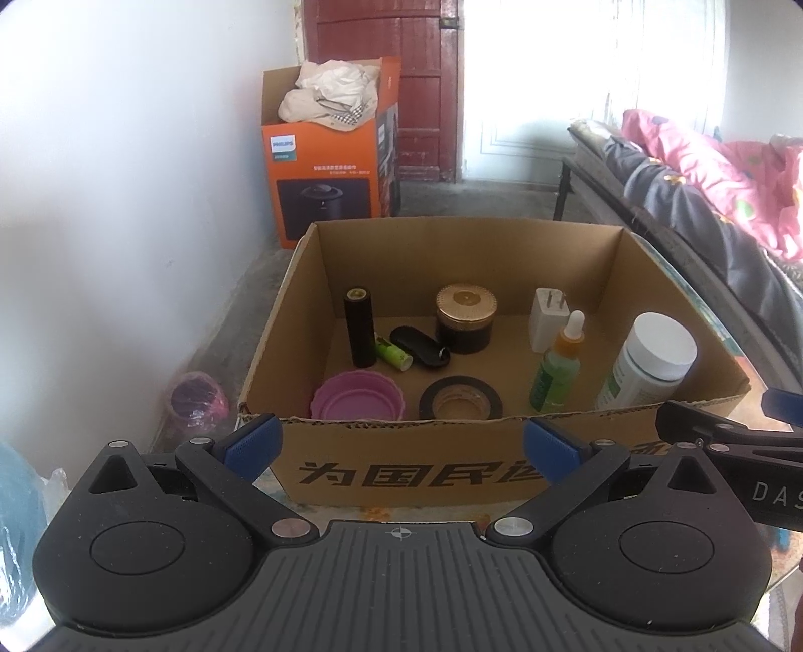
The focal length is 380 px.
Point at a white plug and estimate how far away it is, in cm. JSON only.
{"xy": [550, 311], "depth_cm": 31.4}
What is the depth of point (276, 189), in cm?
125.7
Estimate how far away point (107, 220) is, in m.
0.583
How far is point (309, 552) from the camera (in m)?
0.053
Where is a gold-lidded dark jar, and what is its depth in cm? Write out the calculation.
Pixel: (466, 309)
Edge pixels: (466, 284), (466, 353)
Span in pixels = 353 - 284 = 69 px
Actual span ≈ 6.4 cm
Depth = focal length · actual span / span in pixels = 380 · 6.4 / 69 = 35.2 cm
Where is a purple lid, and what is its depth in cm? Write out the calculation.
Pixel: (358, 394)
Edge pixels: (314, 395), (402, 395)
Span in pixels = 402 - 314 = 88 px
Actual span ≈ 6.7 cm
Depth = focal length · actual span / span in pixels = 380 · 6.7 / 88 = 28.9 cm
